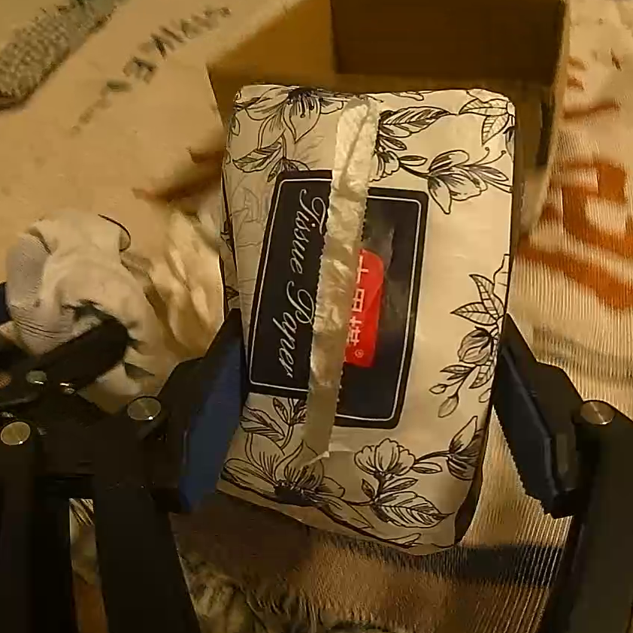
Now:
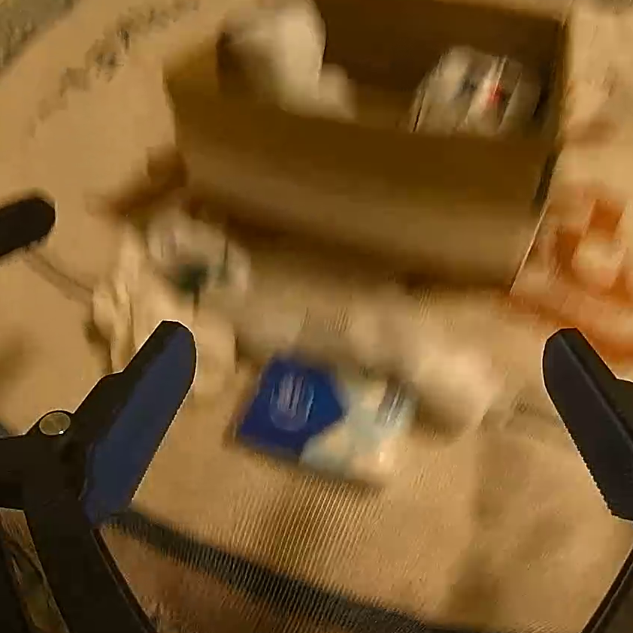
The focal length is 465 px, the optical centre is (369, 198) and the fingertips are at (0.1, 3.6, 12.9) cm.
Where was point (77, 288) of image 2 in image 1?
[134, 265]
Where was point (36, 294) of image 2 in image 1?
[98, 274]
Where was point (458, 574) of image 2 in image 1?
[495, 494]
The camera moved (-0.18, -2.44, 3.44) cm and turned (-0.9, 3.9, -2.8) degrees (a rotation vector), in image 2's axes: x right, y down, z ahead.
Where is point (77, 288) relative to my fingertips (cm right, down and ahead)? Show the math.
Match in image 1: (134, 265)
Lens distortion: too large to triangulate
Estimated depth ≈ 25.6 cm
Right of the camera ≈ -19.0 cm
Down from the camera ≈ 5.8 cm
Offset = (right, down, depth) − fingertips = (-19.0, 5.8, 25.6) − (0.1, 3.6, 12.9) = (-19.1, 2.2, 12.7) cm
Is that point where the fingertips would close? no
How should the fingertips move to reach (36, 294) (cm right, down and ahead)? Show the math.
Match in image 1: (98, 274)
Lens distortion: too large to triangulate
Estimated depth ≈ 23.9 cm
Right of the camera ≈ -21.5 cm
Down from the camera ≈ 6.2 cm
Offset = (right, down, depth) − fingertips = (-21.5, 6.2, 23.9) − (0.1, 3.6, 12.9) = (-21.6, 2.6, 11.0) cm
Is that point where the fingertips would close? no
